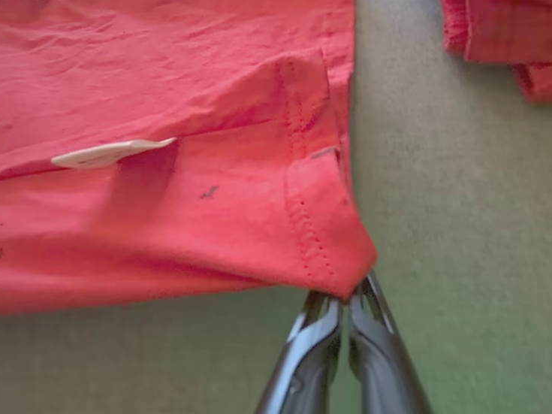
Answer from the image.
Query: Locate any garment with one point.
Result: <84, 89>
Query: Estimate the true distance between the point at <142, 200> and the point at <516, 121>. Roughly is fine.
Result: About 17 cm
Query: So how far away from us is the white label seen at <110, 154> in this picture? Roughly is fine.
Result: About 18 cm
